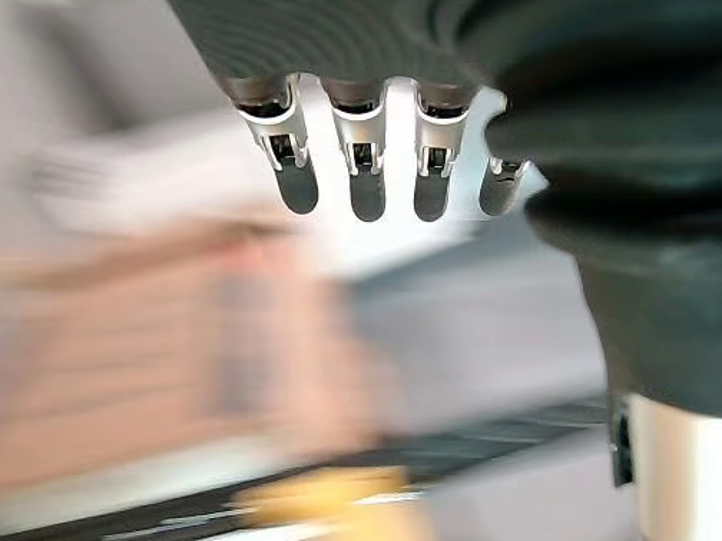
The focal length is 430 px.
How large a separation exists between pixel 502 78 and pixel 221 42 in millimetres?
49

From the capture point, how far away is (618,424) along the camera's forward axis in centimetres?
8.0

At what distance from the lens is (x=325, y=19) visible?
6.8cm

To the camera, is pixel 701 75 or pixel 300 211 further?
pixel 300 211

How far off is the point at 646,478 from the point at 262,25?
0.103 m

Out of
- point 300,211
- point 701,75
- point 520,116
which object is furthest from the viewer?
point 300,211

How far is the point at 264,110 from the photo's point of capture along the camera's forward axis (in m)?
0.133

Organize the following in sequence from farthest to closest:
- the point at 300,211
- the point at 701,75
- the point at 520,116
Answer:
the point at 300,211, the point at 520,116, the point at 701,75

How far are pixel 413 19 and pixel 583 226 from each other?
0.039m

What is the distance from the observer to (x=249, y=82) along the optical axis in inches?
4.09

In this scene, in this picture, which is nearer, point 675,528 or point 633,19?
point 633,19

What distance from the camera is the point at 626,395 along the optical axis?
7.3 cm

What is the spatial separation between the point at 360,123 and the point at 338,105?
1.7 centimetres

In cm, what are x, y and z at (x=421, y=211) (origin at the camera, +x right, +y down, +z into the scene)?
(2.9, -2.8, 20.5)

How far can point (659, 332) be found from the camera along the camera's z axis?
0.059 metres

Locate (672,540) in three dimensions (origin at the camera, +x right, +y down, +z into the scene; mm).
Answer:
(57, 50, 72)

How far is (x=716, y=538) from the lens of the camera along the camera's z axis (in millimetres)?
66

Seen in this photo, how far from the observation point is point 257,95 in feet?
0.386

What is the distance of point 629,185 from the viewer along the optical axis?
0.174 ft

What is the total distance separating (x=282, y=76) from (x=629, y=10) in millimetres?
71

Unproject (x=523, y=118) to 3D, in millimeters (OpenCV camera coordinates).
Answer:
(24, -23, 62)
